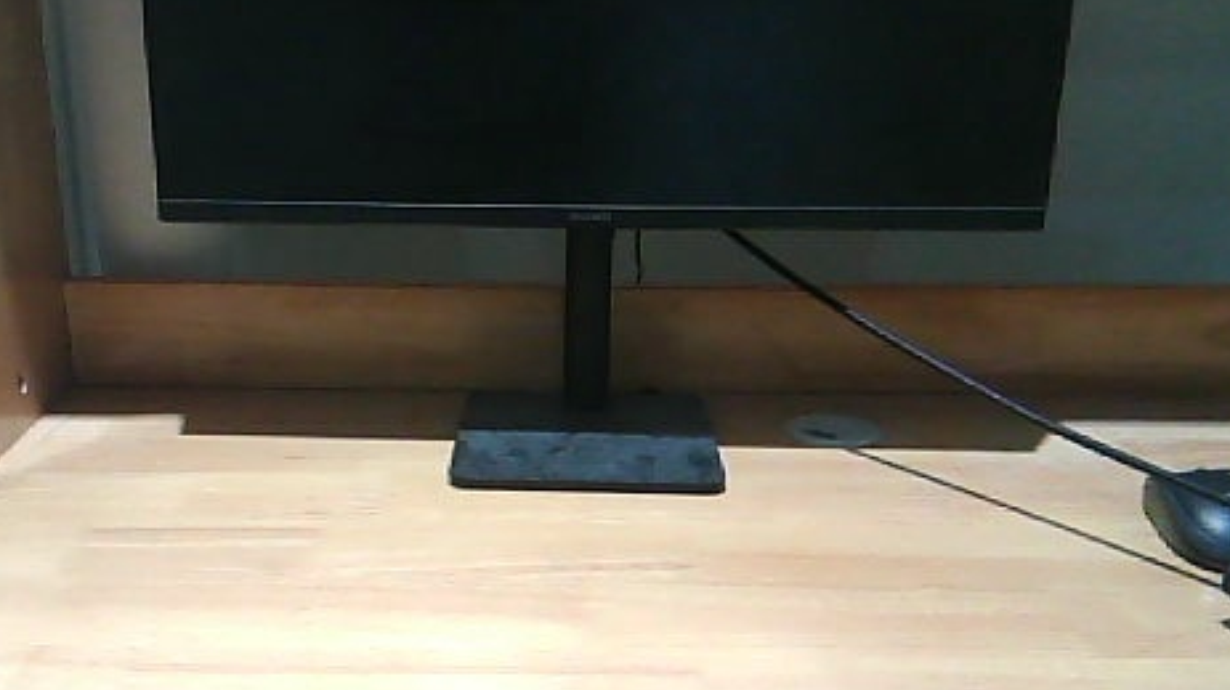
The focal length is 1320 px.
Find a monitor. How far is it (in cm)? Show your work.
Position in the image: (604, 49)
Edge pixels: (158, 188), (1045, 188)
Span in the image = 1045 - 158 = 887 px
Actual span: about 53.2 cm
Distance from the camera = focal length * actual span / span in the image = 1320 * 53.2 / 887 = 79.2 cm
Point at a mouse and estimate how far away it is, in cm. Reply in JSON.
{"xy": [1215, 513], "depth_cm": 71.8}
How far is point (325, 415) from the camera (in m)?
0.952
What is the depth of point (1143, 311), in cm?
99.1
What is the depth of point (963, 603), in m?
0.675
